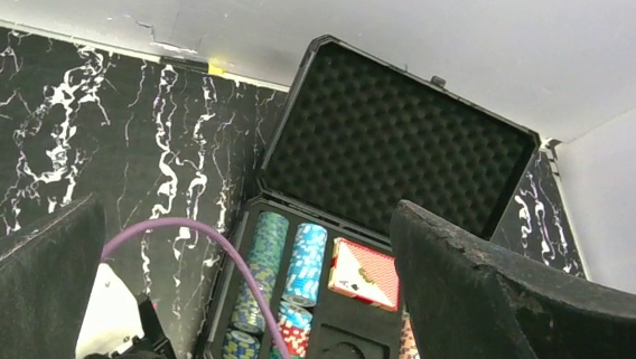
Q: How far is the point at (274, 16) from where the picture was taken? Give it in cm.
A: ~66.0 cm
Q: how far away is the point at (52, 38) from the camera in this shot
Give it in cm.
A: ~61.3 cm
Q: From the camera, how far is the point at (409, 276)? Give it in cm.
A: ~13.8 cm
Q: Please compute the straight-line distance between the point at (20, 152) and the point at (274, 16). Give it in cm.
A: ~37.6 cm
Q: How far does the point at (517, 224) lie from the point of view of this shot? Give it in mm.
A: ~862 mm
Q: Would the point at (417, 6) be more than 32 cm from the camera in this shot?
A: yes
